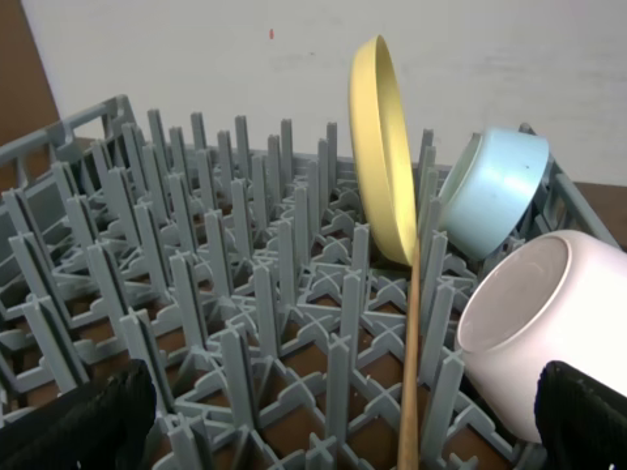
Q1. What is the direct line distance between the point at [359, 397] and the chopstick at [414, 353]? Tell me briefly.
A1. 0.047 m

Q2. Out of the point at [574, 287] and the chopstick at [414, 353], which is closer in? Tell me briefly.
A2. Closer: the point at [574, 287]

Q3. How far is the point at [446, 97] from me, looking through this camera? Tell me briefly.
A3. It's about 0.543 m away.

